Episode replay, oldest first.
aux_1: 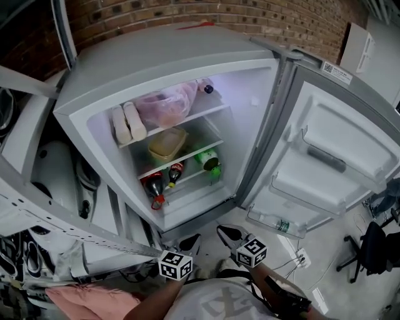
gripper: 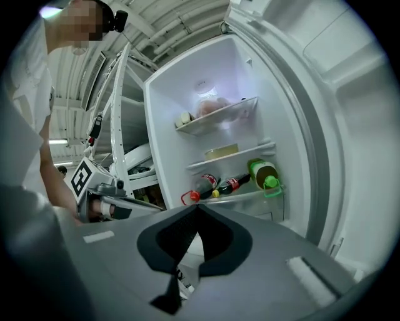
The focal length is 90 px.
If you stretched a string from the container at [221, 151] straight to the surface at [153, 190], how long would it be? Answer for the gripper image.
~872 millimetres.
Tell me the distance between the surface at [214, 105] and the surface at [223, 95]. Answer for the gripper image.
~275 millimetres.
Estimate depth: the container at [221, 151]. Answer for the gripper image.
~415 millimetres.
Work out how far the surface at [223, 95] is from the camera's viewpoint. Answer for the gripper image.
~552 millimetres.
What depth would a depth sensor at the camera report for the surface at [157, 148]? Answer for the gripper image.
~332 millimetres.
